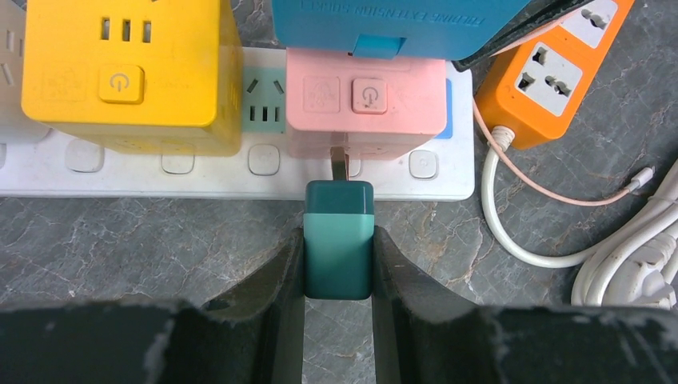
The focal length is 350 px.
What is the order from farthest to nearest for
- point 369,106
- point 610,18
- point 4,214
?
point 610,18 → point 4,214 → point 369,106

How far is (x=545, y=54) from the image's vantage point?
20.0 centimetres

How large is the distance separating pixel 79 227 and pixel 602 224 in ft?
1.063

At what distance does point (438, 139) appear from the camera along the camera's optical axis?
7.42 inches

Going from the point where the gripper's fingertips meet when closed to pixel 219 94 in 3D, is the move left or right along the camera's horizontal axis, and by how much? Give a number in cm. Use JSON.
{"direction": "left", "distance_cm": 4.2}

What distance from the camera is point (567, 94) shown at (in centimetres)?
20.1

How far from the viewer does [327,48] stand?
4.38 inches

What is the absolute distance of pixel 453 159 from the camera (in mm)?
190

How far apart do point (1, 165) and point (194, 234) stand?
3.54 inches

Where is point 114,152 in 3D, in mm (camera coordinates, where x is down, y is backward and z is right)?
(-20, -169, -113)

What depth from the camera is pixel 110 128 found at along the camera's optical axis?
0.388 feet

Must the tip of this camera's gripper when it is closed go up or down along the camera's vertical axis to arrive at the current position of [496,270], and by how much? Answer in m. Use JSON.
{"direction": "down", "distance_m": 0.031}

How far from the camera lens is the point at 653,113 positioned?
0.802 feet

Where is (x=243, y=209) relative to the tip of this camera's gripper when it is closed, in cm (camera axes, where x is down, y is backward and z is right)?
(-0.9, -5.2, -5.7)

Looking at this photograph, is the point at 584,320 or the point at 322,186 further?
the point at 322,186

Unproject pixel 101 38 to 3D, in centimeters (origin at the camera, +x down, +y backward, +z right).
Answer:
(-5.1, -11.3, -8.0)

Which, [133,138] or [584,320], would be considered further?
[133,138]

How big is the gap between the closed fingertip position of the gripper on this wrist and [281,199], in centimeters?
6.7

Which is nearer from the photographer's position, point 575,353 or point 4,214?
point 575,353

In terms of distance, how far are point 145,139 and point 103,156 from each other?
0.051m

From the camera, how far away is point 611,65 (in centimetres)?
24.2

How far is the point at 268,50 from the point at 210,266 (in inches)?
4.83

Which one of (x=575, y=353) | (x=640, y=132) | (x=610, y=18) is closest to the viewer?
(x=575, y=353)

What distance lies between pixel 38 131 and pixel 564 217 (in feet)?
0.979

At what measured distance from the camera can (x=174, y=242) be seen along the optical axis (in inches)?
7.65

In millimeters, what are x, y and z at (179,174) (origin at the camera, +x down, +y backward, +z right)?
(-10, -173, -83)
